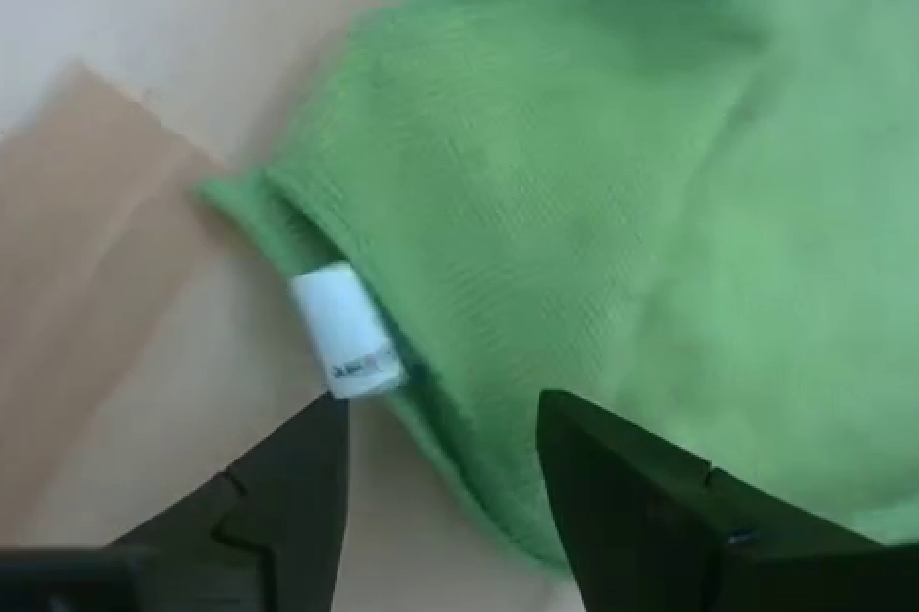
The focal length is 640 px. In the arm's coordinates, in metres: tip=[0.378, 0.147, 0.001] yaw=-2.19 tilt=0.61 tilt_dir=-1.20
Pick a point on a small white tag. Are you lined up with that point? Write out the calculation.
Small white tag: pixel (347, 347)
Spot straight below the gripper: (420, 408)
Gap right in the image ≈ -0.015 m
Gap up in the image ≈ 0.011 m
Image right, in the arm's axes = (cos(yaw), sin(yaw)) = (cos(-2.19), sin(-2.19)) = (-0.580, -0.814)
Image up, in the arm's axes = (-sin(yaw), cos(yaw)) = (0.814, -0.580)
Move = gap right × image right + gap up × image up = -0.015 × (-0.580, -0.814) + 0.011 × (0.814, -0.580) = (0.018, 0.006) m
Goal = tip + move = (0.378, 0.147) + (0.018, 0.006) = (0.396, 0.153) m
Distance to move = √(0.018² + 0.006²) = 0.019 m
Lined up (within 0.02 m)? 0.019 < 0.02, so yes
